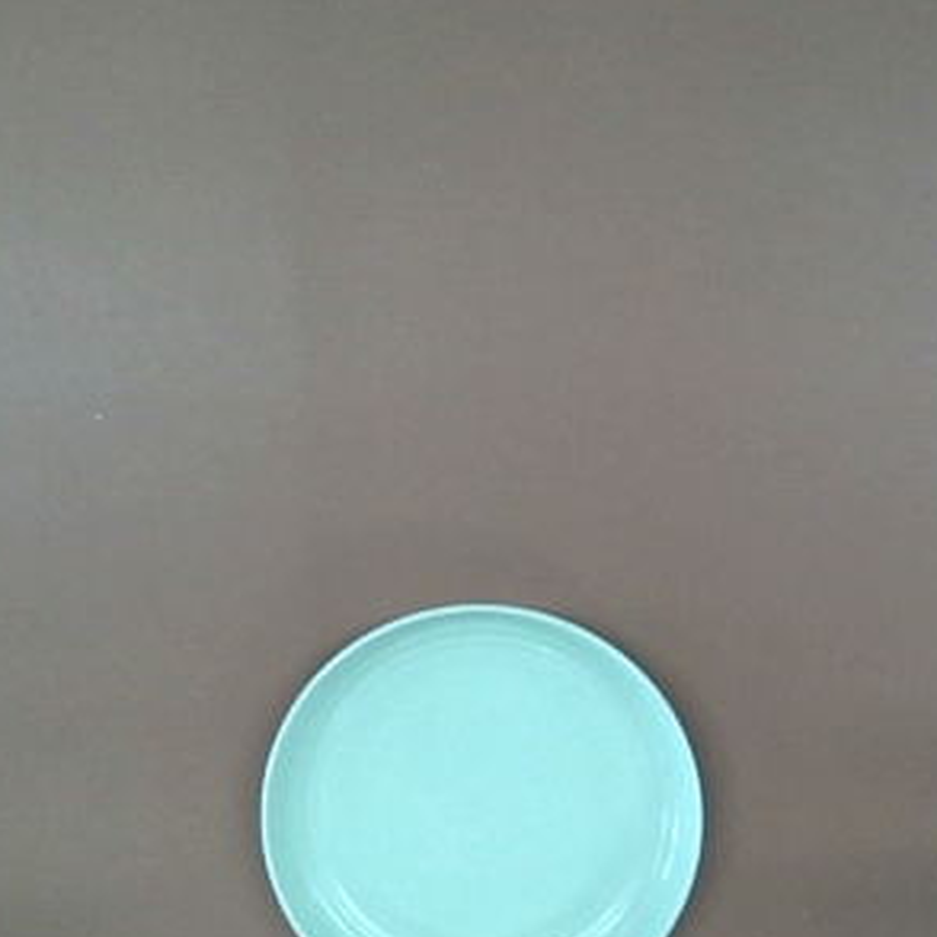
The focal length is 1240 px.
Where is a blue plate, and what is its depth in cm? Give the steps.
Position in the image: (481, 817)
Opposite edges: (263, 818), (701, 818)
Size in the image = 701 - 263 = 438 px
Real size ~ 19.9 cm
Distance from the camera = focal length * real size / size in the image = 1240 * 19.9 / 438 = 56.3 cm
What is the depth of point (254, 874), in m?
0.587
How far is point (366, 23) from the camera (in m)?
0.535
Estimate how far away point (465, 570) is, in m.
0.566
